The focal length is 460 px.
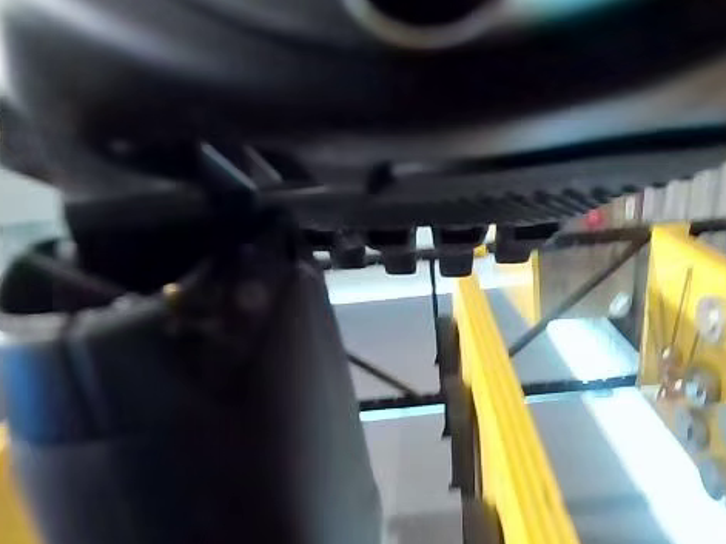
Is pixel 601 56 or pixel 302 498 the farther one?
pixel 302 498

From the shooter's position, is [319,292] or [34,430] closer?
[34,430]

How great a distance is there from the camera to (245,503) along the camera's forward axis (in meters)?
0.06

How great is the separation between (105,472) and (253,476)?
18mm

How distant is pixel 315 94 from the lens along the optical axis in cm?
5.5

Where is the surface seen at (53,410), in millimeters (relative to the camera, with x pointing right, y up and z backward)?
(-33, -15, -49)

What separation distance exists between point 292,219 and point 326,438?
1.33 inches

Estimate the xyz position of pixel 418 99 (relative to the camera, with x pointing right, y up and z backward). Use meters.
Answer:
(0.007, 0.020, -0.055)

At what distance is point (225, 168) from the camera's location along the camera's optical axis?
58 millimetres

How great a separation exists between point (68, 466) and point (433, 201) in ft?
0.18

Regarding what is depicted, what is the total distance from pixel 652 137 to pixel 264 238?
48 millimetres

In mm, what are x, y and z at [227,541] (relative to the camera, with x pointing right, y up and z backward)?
(-18, -36, -61)

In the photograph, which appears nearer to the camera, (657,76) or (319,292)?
(657,76)

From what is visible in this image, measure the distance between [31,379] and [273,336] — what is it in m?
0.03

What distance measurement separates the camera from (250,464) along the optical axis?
0.06 m

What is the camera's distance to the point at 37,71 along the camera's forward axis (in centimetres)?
5.1

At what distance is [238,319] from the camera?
0.187 ft

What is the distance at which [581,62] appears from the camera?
5.0 centimetres

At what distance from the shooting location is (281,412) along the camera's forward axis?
6.3 centimetres

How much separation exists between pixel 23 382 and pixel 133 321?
1.3 centimetres

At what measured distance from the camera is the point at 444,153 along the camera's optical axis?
58 mm
